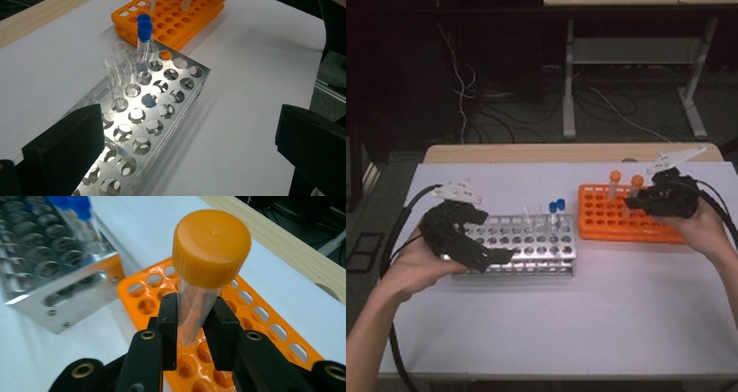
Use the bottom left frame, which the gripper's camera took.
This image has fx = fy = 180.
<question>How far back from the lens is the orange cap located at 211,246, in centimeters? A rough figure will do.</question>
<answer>4 centimeters</answer>
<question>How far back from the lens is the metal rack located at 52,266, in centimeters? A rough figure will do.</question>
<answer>17 centimeters</answer>
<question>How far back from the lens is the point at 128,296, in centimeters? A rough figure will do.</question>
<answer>18 centimeters</answer>
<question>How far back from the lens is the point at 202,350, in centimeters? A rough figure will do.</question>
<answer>16 centimeters</answer>
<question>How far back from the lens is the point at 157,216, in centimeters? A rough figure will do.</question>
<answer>32 centimeters</answer>
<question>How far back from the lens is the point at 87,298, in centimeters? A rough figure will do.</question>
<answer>20 centimeters</answer>
